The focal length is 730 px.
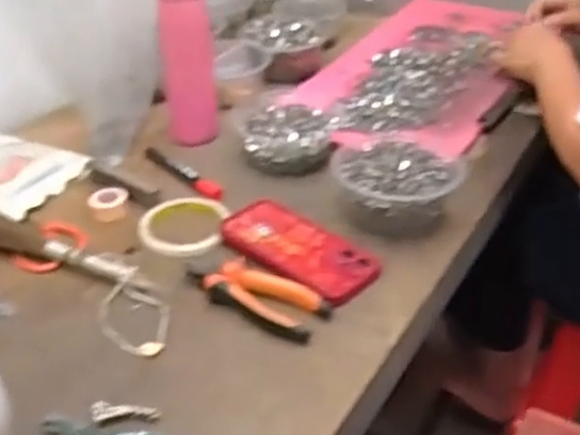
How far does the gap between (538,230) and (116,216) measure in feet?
2.068

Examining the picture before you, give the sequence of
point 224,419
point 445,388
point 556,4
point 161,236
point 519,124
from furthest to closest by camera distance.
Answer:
point 445,388
point 556,4
point 519,124
point 161,236
point 224,419

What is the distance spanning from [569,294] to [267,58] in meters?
0.563

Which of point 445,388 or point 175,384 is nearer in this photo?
point 175,384

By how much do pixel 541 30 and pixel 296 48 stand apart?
0.333 m

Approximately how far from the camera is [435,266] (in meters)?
0.733

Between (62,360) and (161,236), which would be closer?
(62,360)

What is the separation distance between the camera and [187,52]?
2.841ft

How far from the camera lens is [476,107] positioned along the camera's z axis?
96.0 cm

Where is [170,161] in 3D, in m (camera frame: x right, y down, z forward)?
(-0.146, -0.068, 0.886)

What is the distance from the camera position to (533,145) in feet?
3.058

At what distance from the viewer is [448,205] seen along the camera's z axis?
0.804 metres

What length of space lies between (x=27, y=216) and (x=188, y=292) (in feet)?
0.746

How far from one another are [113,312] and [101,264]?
57 millimetres

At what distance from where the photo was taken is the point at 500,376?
1289 millimetres

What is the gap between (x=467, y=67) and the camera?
3.537 feet

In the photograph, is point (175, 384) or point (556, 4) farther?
point (556, 4)

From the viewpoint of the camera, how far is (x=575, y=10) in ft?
3.494

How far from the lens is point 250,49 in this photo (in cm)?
104.8

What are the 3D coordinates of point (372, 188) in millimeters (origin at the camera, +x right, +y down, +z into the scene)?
(85, -30, 748)

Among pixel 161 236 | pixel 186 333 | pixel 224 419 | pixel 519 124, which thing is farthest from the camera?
pixel 519 124

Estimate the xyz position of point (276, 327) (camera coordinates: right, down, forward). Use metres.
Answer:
(-0.012, 0.099, 0.652)

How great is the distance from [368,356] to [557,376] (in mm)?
595
